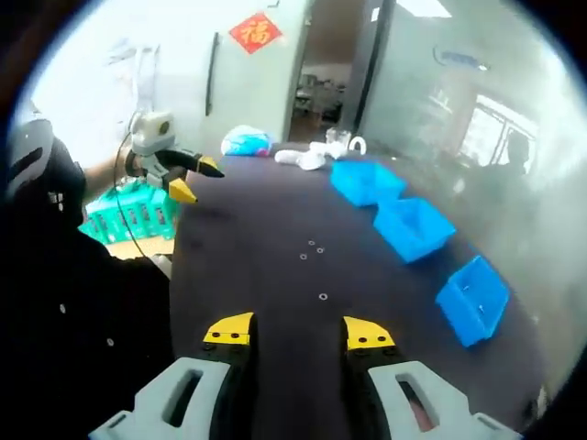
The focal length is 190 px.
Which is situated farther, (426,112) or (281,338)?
(426,112)

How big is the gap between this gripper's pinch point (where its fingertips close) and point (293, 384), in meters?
0.10

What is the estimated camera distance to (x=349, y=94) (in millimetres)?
735

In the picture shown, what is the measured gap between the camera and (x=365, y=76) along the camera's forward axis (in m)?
0.62

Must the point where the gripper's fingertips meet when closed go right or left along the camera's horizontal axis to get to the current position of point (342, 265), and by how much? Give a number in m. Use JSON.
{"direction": "right", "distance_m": 0.045}

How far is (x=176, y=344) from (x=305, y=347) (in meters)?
0.14

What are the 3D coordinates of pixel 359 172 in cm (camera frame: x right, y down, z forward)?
(14.8, -14.5, 49.2)

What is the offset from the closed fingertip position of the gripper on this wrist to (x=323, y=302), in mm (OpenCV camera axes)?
(12, 37, 96)

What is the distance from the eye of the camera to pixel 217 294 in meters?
0.20

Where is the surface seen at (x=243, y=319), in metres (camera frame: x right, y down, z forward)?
(-0.032, 0.049, 0.092)

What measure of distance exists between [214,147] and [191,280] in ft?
5.47

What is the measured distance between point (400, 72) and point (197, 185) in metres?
0.81

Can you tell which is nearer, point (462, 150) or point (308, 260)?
point (308, 260)

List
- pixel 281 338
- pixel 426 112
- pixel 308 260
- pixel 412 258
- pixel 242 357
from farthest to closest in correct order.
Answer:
pixel 426 112, pixel 412 258, pixel 308 260, pixel 281 338, pixel 242 357

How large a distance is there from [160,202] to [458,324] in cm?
135.6

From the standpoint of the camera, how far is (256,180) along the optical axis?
423mm

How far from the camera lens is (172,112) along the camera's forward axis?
46.38 inches

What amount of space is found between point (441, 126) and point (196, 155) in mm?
685

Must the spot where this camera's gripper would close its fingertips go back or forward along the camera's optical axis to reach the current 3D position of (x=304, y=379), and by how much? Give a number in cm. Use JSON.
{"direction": "forward", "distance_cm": 2.1}

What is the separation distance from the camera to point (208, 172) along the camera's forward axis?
0.951 feet

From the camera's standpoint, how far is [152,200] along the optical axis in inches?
36.91

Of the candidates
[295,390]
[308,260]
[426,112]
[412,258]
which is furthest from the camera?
[426,112]

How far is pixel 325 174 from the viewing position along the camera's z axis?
19.99 inches

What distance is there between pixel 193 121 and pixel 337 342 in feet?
5.96

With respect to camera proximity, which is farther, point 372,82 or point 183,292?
point 372,82

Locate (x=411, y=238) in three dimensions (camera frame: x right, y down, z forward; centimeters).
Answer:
(17.5, 1.9, 28.3)

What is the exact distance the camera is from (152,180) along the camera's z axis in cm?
21.7
